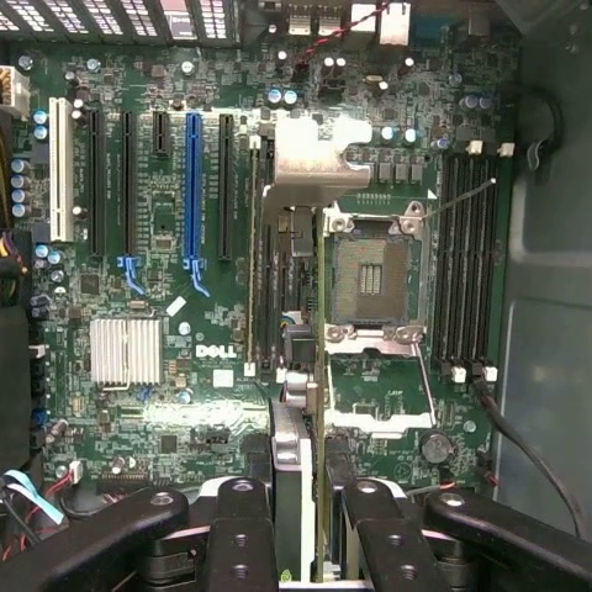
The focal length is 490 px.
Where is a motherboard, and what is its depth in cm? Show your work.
Pixel: (188, 302)
Edges: (34, 251), (504, 253)
Span in the image = √((504 − 34)² + (253 − 251)²) = 470 px
Real span ≈ 30.4 cm
Depth = focal length × real span / span in the image = 490 × 30.4 / 470 = 31.7 cm
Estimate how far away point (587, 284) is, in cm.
24.9
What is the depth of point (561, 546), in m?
0.08
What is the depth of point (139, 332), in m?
0.31
